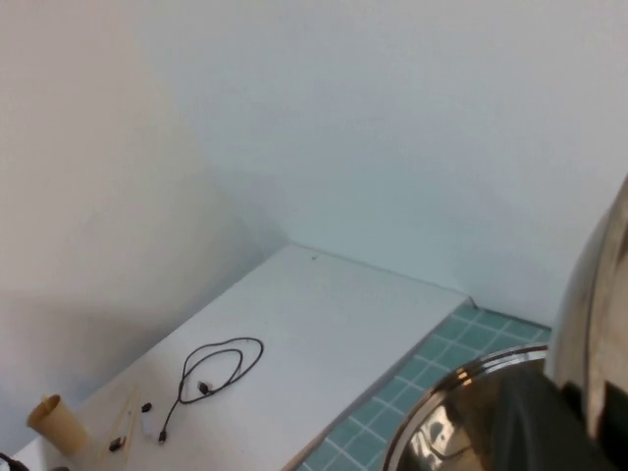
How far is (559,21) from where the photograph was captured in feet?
1.498

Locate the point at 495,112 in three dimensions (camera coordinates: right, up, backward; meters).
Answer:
(0.174, 0.130, -0.572)

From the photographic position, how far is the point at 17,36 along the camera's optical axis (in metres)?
1.150

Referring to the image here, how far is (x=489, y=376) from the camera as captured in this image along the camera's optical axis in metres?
0.518

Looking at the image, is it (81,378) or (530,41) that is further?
(81,378)

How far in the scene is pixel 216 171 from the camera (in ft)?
4.629

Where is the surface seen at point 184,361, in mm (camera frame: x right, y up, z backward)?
(-237, -211, -1111)

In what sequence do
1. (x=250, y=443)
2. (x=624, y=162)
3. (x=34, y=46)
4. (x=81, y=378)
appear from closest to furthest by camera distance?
(x=624, y=162) < (x=250, y=443) < (x=34, y=46) < (x=81, y=378)

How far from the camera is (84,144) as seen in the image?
126.6cm

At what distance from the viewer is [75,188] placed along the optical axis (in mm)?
1272

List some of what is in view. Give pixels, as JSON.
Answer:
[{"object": "cable", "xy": [211, 367]}]

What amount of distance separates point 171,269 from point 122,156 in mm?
291

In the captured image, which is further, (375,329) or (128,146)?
(128,146)

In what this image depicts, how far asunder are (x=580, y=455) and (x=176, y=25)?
111.5cm

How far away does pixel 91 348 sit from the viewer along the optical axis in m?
1.365

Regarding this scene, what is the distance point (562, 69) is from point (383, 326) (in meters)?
0.484

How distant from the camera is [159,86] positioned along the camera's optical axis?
1.330 metres

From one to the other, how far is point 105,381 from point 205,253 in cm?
37.5
